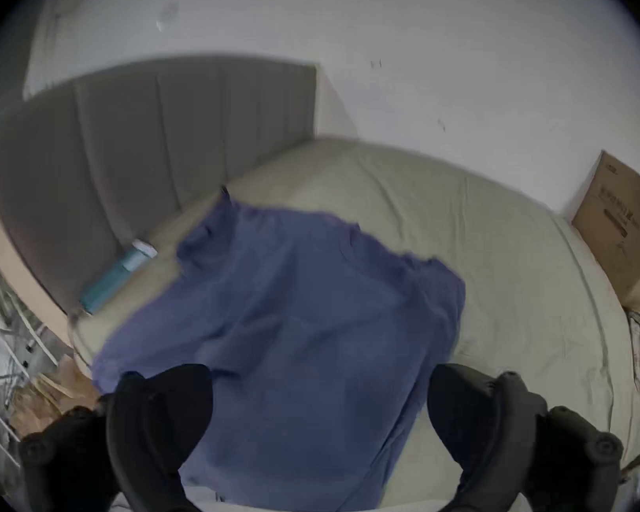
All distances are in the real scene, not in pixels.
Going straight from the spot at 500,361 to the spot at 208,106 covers 682 millimeters.
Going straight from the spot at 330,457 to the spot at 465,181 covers 883 millimeters.
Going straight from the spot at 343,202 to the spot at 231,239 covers 239 millimeters.
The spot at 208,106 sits 377 millimeters from the camera.
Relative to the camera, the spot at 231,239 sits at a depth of 336 millimeters.
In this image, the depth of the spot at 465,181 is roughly 688 millimeters.
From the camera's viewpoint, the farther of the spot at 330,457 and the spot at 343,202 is the spot at 343,202.
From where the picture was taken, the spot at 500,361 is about 204 millimeters away.
